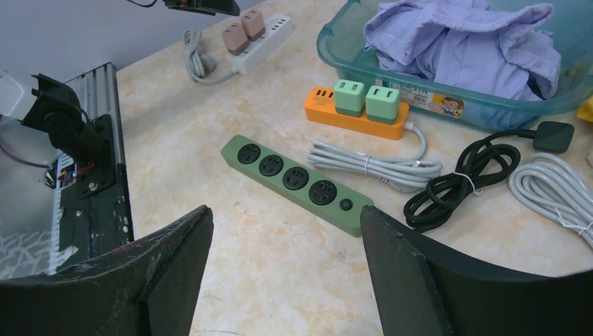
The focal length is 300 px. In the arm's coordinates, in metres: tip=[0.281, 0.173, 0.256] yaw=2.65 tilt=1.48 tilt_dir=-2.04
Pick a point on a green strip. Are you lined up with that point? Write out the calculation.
Green strip: pixel (297, 178)
Where the gripper would land, going straight down: (332, 307)
Gap right in the image ≈ -0.034 m
Gap up in the image ≈ 0.157 m
Image right, in the arm's axes = (cos(yaw), sin(yaw)) = (cos(2.65), sin(2.65)) = (-0.882, 0.472)
Image up, in the arm's axes = (-sin(yaw), cos(yaw)) = (-0.472, -0.882)
Move = gap right · image right + gap up · image up = -0.034 · (-0.882, 0.472) + 0.157 · (-0.472, -0.882) = (-0.044, -0.155) m
Goal = tip + move = (0.281, 0.173) + (-0.044, -0.155) = (0.237, 0.018) m
Length of the move = √((-0.044)² + (-0.155)²) = 0.161 m
Lined up (within 0.02 m)? 0.161 ≥ 0.02, so no
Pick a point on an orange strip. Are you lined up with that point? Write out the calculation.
Orange strip: pixel (349, 118)
Where the gripper would land, going straight down: (332, 307)
Gap right in the image ≈ 0.046 m
Gap up in the image ≈ 0.255 m
Image right, in the arm's axes = (cos(yaw), sin(yaw)) = (cos(2.65), sin(2.65)) = (-0.882, 0.472)
Image up, in the arm's axes = (-sin(yaw), cos(yaw)) = (-0.472, -0.882)
Move = gap right · image right + gap up · image up = 0.046 · (-0.882, 0.472) + 0.255 · (-0.472, -0.882) = (-0.161, -0.203) m
Goal = tip + move = (0.281, 0.173) + (-0.161, -0.203) = (0.120, -0.030) m
Length of the move = √((-0.161)² + (-0.203)²) = 0.259 m
Lined up (within 0.02 m)? 0.259 ≥ 0.02, so no
